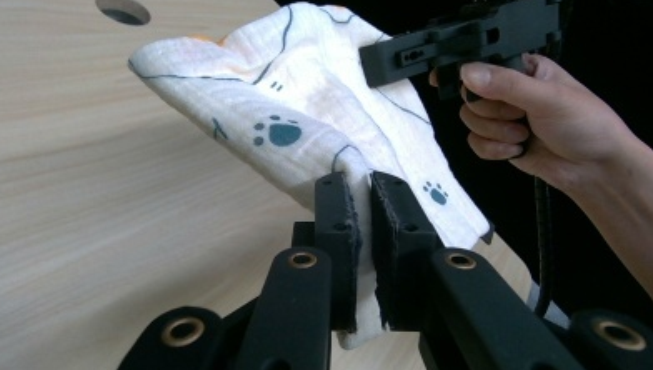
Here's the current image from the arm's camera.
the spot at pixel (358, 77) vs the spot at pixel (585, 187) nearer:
The spot at pixel (358, 77).
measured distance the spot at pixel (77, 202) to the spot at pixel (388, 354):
25cm.
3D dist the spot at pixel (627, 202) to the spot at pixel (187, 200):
32cm.
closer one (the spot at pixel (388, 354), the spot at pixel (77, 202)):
The spot at pixel (77, 202).
